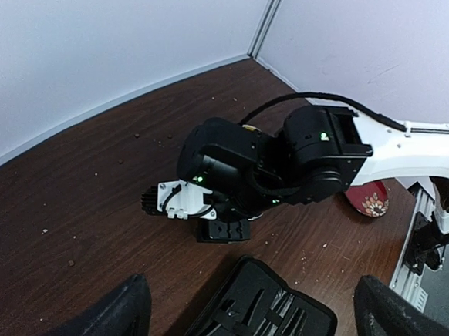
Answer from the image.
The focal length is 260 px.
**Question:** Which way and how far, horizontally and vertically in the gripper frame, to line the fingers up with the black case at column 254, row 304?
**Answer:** Right by 0.2 in, then down by 10.3 in

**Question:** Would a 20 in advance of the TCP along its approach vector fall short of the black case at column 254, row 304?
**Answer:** No

